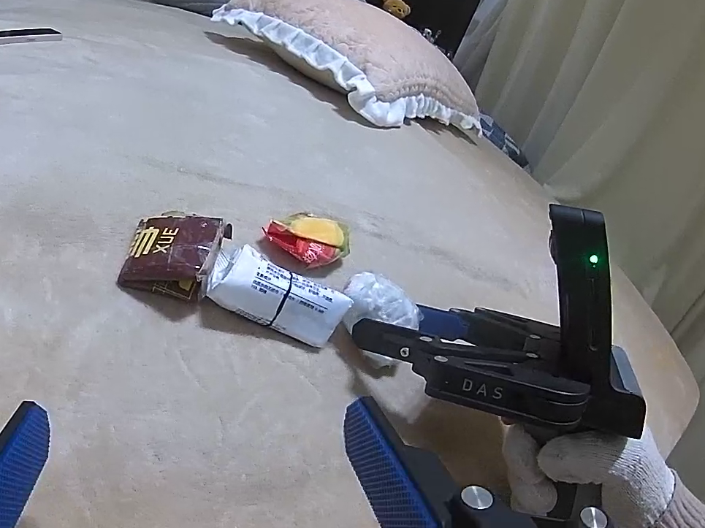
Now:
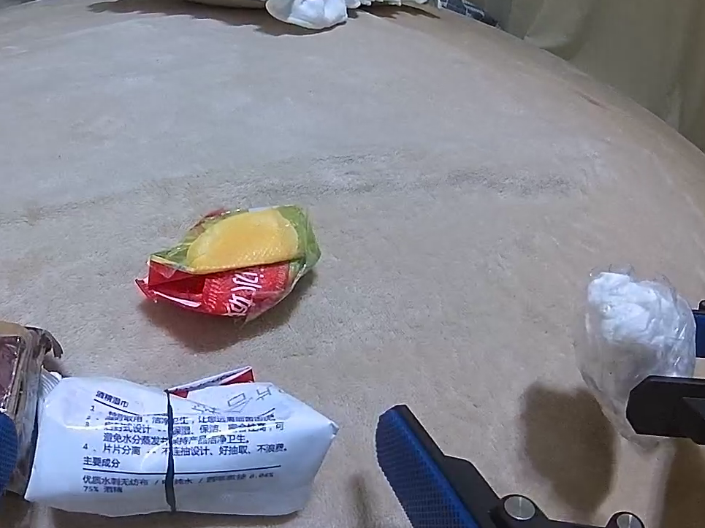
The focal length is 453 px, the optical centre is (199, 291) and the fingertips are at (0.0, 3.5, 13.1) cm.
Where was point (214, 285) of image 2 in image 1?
[301, 243]
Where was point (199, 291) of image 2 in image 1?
[293, 243]
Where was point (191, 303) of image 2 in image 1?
[288, 247]
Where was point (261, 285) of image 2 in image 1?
[321, 251]
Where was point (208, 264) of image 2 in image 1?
[301, 232]
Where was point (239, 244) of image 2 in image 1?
[316, 229]
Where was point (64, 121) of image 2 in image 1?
[213, 129]
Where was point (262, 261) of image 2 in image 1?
[325, 241]
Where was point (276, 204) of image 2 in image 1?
[335, 221]
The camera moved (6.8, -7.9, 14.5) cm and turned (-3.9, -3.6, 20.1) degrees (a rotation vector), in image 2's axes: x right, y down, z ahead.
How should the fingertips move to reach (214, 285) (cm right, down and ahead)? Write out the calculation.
Same point in image 1: (301, 243)
Lens distortion: small
Corrected for the turn = (301, 243) rotated by (3.9, 3.6, -20.1) degrees = (303, 173)
Shift in y = 173 - 285 = -112 px
Pixels from centre = 173 - 291 = -118 px
Depth = (focal length · move down - pixels from centre · move ahead) / shift = (453 · (-7.9) - (-118) · 14.5) / (-112) = (-3578.7 - (-1711)) / (-112) = -1867.7 / (-112) = 16.7 cm
Right of the camera = (x - centre x) · depth / focal length = (214 - 199) · 16.7 / 453 = 0.6 cm
Down from the camera = (y - centre y) · depth / focal length = (285 - 291) · 16.7 / 453 = -0.2 cm
Offset = (right, down, depth) - fingertips = (0.6, -0.2, 16.7) - (0.0, 3.5, 13.1) = (0.6, -3.7, 3.6) cm
Between the fingers? no
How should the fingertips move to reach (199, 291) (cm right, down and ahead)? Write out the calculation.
Same point in image 1: (293, 243)
Lens distortion: small
Corrected for the turn = (293, 243) rotated by (3.9, 3.6, -20.1) degrees = (295, 176)
Shift in y = 176 - 291 = -115 px
Pixels from centre = 176 - 291 = -115 px
Depth = (focal length · move down - pixels from centre · move ahead) / shift = (453 · (-7.9) - (-115) · 14.5) / (-115) = (-3578.7 - (-1667.5)) / (-115) = -1911.2 / (-115) = 16.6 cm
Right of the camera = (x - centre x) · depth / focal length = (199 - 199) · 16.6 / 453 = 0.0 cm
Down from the camera = (y - centre y) · depth / focal length = (291 - 291) · 16.6 / 453 = 0.0 cm
Offset = (right, down, depth) - fingertips = (0.0, 0.0, 16.6) - (0.0, 3.5, 13.1) = (0.0, -3.5, 3.5) cm
Between the fingers? no
